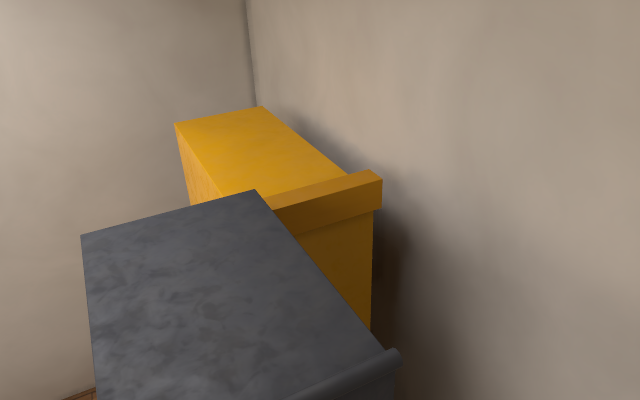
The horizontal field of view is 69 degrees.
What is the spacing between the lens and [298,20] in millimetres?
1489

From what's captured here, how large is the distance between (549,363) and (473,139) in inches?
17.85

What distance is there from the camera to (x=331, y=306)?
0.649 m

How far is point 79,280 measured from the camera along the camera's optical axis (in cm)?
209.8

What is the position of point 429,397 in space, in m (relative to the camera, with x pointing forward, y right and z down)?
(1.356, 0.319, 0.576)

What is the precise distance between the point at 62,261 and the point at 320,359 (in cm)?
183.6

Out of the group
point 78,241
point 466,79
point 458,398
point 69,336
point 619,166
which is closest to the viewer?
point 619,166

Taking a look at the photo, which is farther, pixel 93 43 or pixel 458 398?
pixel 93 43

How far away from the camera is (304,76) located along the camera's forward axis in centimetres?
156.0

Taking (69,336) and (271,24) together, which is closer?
(271,24)

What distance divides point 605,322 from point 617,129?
0.317m

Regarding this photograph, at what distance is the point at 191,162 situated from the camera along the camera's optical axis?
56.64 inches

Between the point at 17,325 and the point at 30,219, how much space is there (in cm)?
53.4

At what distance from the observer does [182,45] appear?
1854 mm

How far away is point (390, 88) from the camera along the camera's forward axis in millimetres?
1126

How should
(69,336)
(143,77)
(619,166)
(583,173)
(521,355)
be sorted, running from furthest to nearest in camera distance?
(69,336) > (143,77) > (521,355) > (583,173) > (619,166)

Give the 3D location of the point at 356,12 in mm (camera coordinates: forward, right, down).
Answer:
(1174, 92, -473)

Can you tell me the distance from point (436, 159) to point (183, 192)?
1415 mm

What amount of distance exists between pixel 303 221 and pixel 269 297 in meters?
0.365

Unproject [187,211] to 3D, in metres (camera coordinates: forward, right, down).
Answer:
(0.881, -0.251, 0.022)

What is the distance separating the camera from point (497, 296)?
3.191ft

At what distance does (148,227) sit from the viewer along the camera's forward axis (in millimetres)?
838
